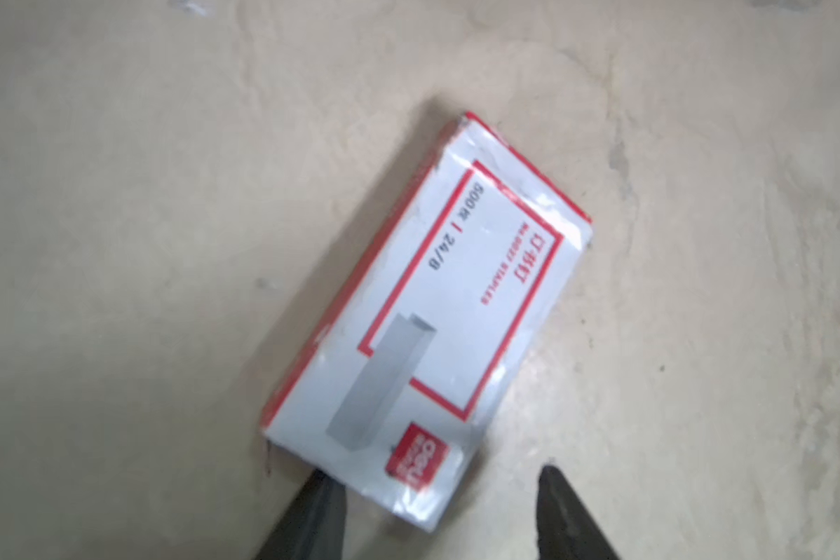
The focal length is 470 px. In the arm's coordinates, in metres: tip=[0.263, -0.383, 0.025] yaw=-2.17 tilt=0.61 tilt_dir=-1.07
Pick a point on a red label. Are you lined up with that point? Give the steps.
Red label: pixel (418, 455)
Spot straight below the gripper: (432, 495)
Gap right in the picture ≈ -0.004 m
Gap up in the picture ≈ 0.009 m
Picture right, in the arm's axes = (cos(yaw), sin(yaw)) = (cos(-2.17), sin(-2.17)) = (-0.564, -0.826)
Picture up, in the arm's axes = (-sin(yaw), cos(yaw)) = (0.826, -0.564)
Move = gap right × picture right + gap up × picture up = -0.004 × (-0.564, -0.826) + 0.009 × (0.826, -0.564) = (0.010, -0.002) m
Target = tip + move = (0.263, -0.383) + (0.010, -0.002) = (0.273, -0.385) m
Length of the move = √(0.010² + (-0.002)²) = 0.010 m
Lined up (within 0.02 m)? 0.010 < 0.02, so yes
